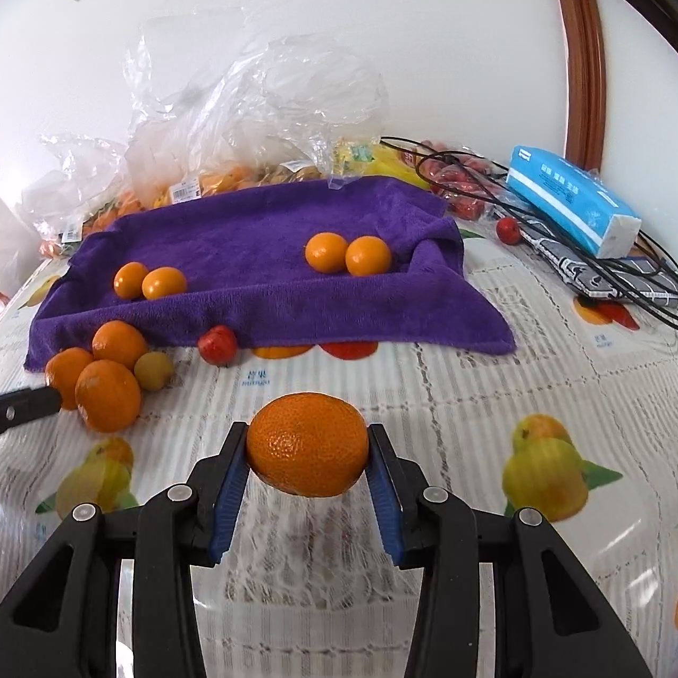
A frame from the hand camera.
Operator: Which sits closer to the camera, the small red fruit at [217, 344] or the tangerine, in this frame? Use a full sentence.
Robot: Looking at the small red fruit at [217, 344] and the tangerine, what sits nearer the lens is the tangerine.
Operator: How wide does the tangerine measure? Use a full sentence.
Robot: To grasp the tangerine, the gripper must open about 3.8 centimetres.
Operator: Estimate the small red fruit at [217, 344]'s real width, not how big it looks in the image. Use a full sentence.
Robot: The small red fruit at [217, 344] is roughly 2.4 centimetres across.
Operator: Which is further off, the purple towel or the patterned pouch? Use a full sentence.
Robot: Comparing the patterned pouch and the purple towel, the more distant object is the purple towel.
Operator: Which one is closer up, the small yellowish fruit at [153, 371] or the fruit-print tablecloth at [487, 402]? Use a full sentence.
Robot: Between the small yellowish fruit at [153, 371] and the fruit-print tablecloth, the lens is nearest to the fruit-print tablecloth.
